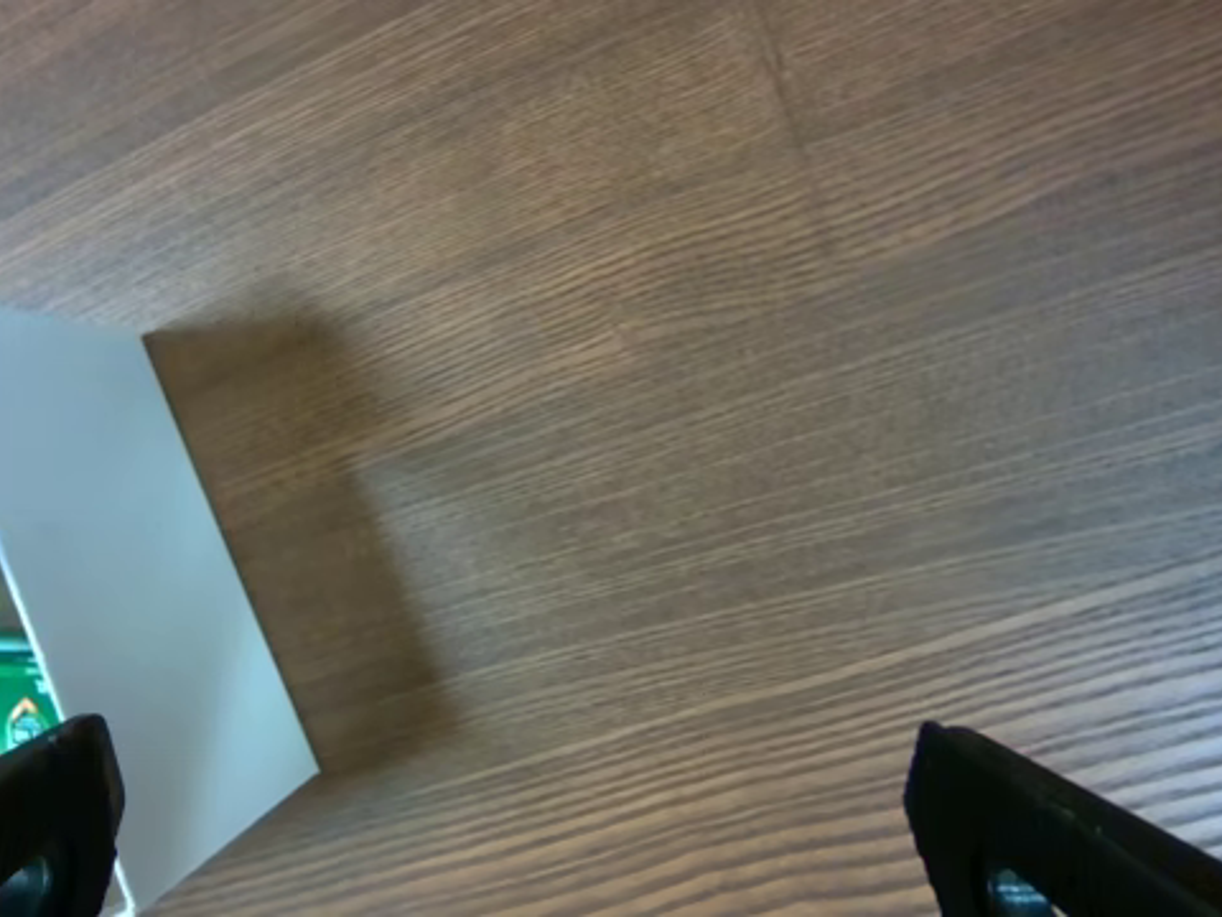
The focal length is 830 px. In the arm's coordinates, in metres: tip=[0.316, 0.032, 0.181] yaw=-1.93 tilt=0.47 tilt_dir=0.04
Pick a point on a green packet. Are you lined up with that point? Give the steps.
Green packet: pixel (14, 704)
Going straight down, the gripper lands at: (648, 559)
Offset right in the picture ~ -0.233 m
Offset up in the picture ~ -0.059 m
Picture right, in the arm's axes = (cos(yaw), sin(yaw)) = (cos(-1.93), sin(-1.93)) = (-0.352, -0.936)
Picture up, in the arm's axes = (-sin(yaw), cos(yaw)) = (0.936, -0.352)
Move = offset right * picture right + offset up * picture up = -0.233 * (-0.352, -0.936) + (-0.059) * (0.936, -0.352) = (0.027, 0.239) m
Target = tip + move = (0.316, 0.032) + (0.027, 0.239) = (0.343, 0.271) m
Distance to move = sqrt(0.027**2 + 0.239**2) = 0.241 m
Lined up (within 0.02 m)? 0.241 >= 0.02, so no
